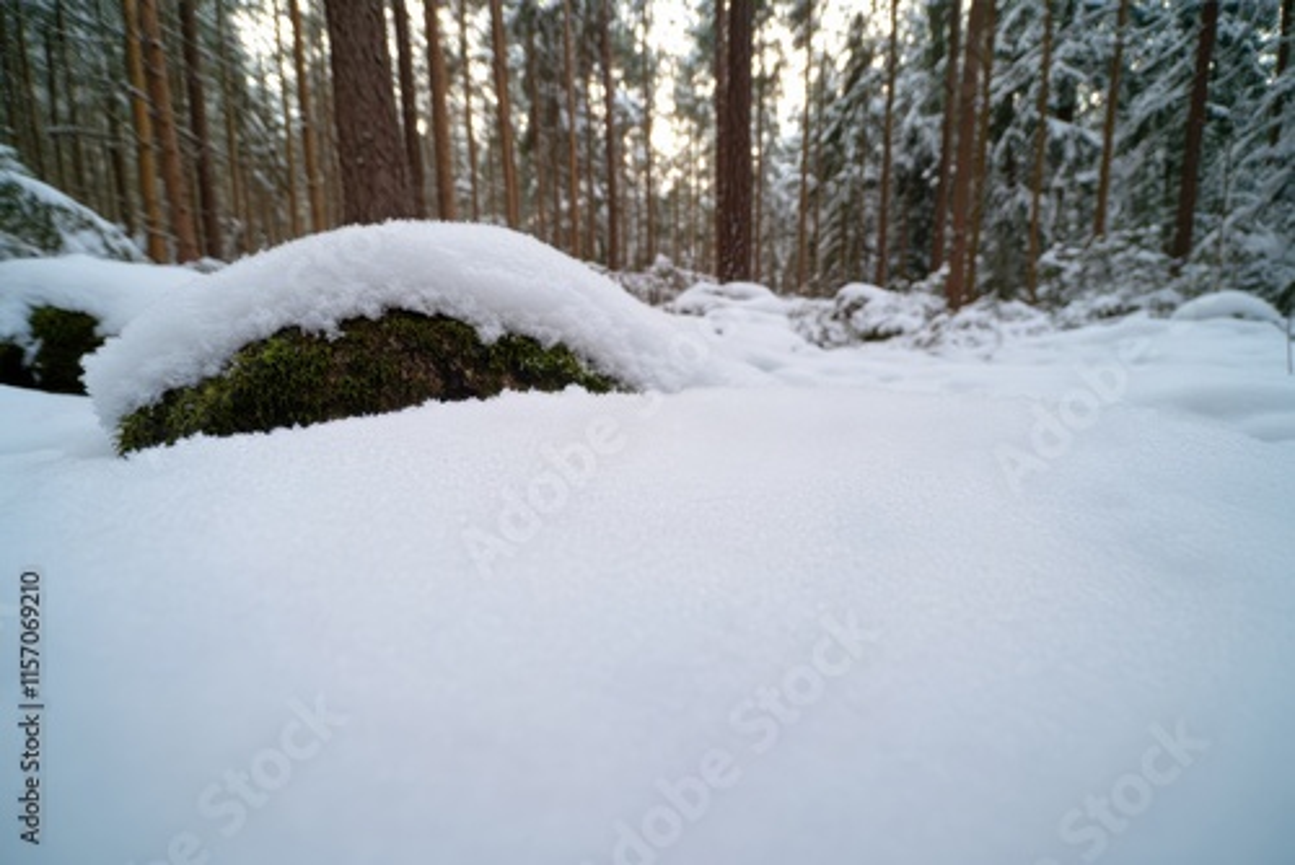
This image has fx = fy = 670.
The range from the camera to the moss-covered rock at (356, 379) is 96cm.
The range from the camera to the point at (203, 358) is 93cm.
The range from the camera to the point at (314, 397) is 94cm.
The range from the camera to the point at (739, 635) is 51cm.
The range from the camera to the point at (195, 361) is 93cm.
